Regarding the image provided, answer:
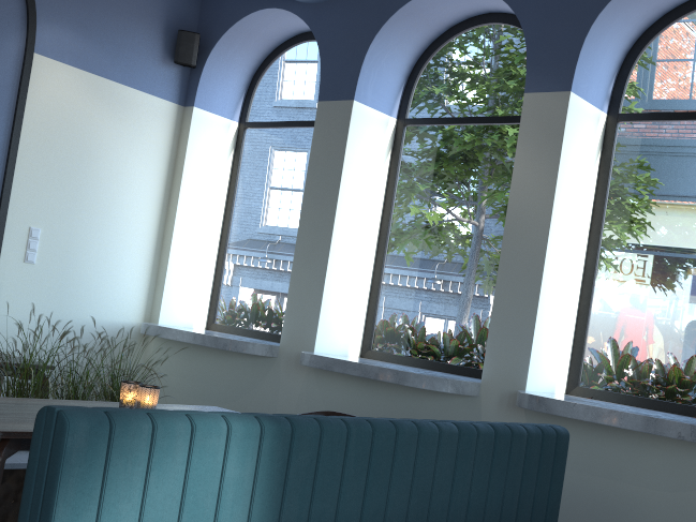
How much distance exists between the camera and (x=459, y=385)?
527 cm

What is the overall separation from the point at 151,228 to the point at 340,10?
218 centimetres

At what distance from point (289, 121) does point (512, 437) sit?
4.58 meters

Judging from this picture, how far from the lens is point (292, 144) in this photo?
734 cm

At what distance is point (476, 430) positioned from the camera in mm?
3072

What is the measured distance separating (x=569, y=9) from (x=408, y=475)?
3470 millimetres

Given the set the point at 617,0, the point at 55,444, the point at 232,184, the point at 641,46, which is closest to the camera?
the point at 55,444

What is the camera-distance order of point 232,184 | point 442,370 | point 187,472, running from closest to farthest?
point 187,472, point 442,370, point 232,184

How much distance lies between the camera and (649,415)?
4488 mm

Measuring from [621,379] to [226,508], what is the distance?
11.8ft

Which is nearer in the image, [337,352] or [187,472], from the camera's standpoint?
[187,472]

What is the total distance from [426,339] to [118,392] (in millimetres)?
2260

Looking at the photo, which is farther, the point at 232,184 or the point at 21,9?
the point at 232,184

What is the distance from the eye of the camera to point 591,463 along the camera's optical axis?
15.9 ft

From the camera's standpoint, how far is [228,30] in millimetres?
7253

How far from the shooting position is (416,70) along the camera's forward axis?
261 inches

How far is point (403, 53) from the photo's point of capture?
6.52 meters

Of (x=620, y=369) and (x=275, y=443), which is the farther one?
(x=620, y=369)

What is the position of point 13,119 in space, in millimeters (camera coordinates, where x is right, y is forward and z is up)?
(-2195, 6390, 926)

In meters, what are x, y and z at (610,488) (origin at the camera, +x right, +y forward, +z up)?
(1.34, 4.77, -1.16)

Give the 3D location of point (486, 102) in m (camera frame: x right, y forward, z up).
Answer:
(0.91, 6.24, 1.04)

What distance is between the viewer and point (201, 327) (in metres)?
7.58

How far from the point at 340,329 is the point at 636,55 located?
2548 mm
